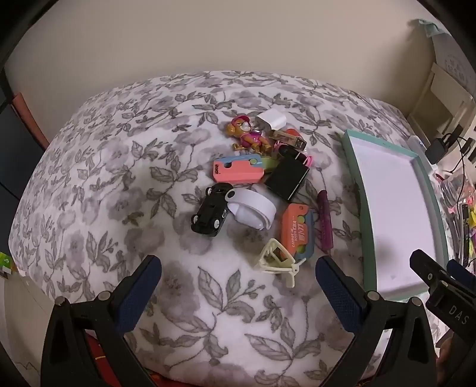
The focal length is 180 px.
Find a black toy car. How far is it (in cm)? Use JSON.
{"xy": [207, 222], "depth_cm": 20.2}
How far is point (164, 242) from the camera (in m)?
0.220
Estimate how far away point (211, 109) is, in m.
0.344
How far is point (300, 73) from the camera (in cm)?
42.6
